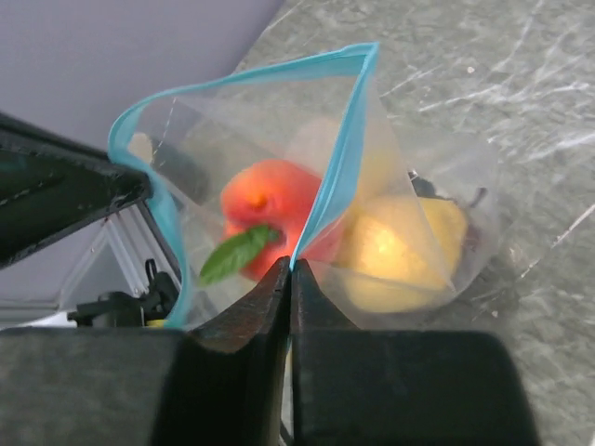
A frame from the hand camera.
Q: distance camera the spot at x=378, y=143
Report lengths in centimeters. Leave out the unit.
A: 41.8
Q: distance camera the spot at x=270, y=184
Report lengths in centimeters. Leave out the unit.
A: 19.2
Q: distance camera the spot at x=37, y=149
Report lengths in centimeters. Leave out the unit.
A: 14.9
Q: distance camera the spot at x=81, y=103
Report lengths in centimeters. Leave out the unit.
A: 52.3
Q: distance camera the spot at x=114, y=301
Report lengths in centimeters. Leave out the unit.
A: 42.3
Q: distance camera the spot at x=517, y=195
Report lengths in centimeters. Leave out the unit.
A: 34.4
